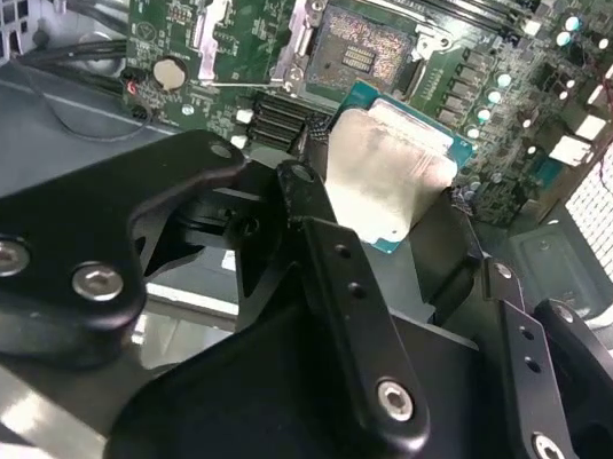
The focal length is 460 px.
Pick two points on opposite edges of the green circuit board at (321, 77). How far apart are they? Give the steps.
True span ≈ 29.9 cm
Endpoints: (135, 77), (597, 77)
Span in pixels = 597 - 135 = 462 px
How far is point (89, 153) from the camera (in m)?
0.273
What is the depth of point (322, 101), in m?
0.307
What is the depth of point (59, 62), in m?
0.309
